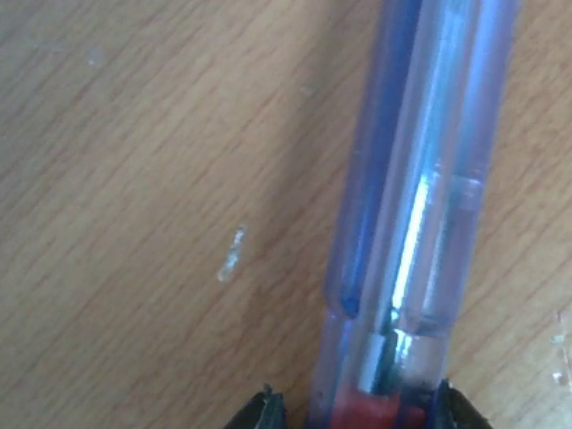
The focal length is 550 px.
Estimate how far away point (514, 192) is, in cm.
9.6
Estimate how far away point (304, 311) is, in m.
0.098
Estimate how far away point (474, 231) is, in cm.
8.2
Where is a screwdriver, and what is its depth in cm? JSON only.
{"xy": [403, 246], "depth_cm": 7.6}
